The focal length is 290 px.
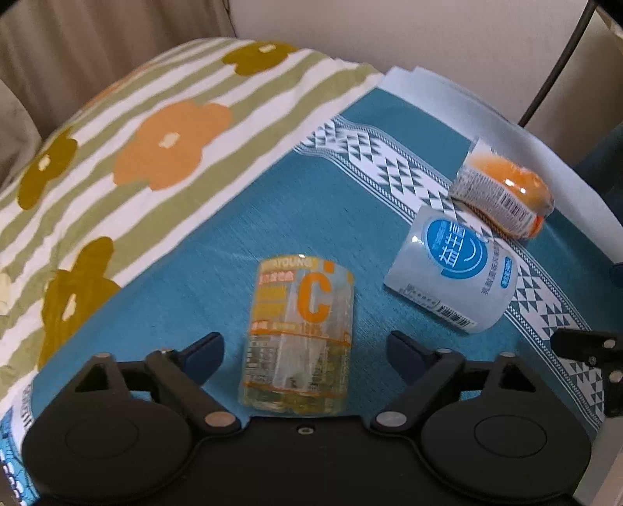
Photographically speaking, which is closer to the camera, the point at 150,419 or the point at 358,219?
the point at 150,419

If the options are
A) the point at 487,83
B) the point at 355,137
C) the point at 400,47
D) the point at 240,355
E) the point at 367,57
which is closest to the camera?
the point at 240,355

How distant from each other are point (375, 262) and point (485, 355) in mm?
111

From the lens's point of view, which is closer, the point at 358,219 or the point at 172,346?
the point at 172,346

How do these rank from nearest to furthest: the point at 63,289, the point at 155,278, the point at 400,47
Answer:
the point at 155,278
the point at 63,289
the point at 400,47

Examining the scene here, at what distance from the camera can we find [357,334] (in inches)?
7.49

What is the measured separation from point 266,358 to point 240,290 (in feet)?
0.277

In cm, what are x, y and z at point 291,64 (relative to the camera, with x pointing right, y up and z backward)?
(-3.8, 51.7, -59.9)

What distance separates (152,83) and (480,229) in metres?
0.906

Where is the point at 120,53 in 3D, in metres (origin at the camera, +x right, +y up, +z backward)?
(-0.728, 0.847, -0.720)

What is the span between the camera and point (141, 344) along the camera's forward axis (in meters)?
0.192

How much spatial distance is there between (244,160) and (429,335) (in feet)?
1.453

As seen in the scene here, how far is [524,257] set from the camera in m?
0.205

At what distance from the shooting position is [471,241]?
5.81 inches

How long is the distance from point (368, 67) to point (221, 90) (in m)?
0.364

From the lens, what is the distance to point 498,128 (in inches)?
8.58

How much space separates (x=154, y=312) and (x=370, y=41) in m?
0.876

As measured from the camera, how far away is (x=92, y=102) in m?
0.668

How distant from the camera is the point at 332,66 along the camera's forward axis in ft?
1.806

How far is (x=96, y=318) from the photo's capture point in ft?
0.690

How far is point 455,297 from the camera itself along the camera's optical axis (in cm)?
14.8

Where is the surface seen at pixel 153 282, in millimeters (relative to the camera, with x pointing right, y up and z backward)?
(-124, -10, -213)

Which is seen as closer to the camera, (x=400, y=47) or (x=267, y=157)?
(x=267, y=157)
